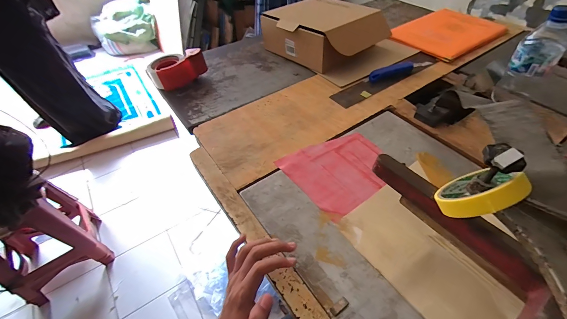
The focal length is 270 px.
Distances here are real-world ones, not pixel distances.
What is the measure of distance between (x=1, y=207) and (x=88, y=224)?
0.484 meters

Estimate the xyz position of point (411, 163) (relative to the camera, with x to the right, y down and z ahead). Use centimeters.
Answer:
(25.1, 0.7, 52.5)

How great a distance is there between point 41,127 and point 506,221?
288.1cm

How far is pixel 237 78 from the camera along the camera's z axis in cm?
77.7

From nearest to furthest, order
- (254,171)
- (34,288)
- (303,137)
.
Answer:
(254,171)
(303,137)
(34,288)

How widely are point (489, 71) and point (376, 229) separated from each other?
49.4cm

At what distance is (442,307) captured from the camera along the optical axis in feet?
1.122

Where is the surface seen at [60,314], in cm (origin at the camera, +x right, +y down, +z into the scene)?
(-98.6, 68.7, 118.9)

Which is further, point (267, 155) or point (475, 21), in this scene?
point (475, 21)

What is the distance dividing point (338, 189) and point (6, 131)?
3.751 ft

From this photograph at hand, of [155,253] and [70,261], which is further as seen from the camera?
[155,253]

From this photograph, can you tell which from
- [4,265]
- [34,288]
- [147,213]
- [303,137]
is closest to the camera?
[303,137]

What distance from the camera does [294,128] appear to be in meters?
0.609

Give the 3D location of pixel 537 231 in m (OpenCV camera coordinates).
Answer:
(0.252, 0.072, 0.266)

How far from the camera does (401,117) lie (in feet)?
2.027

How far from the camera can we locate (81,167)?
6.021 ft

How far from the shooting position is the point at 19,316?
119.3cm

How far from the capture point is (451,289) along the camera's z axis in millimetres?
356

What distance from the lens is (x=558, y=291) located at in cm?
23.3

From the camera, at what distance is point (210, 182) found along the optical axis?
1.679ft

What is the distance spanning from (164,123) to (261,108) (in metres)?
1.605

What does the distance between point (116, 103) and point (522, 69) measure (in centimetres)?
283.4

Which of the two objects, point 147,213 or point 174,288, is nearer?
point 174,288
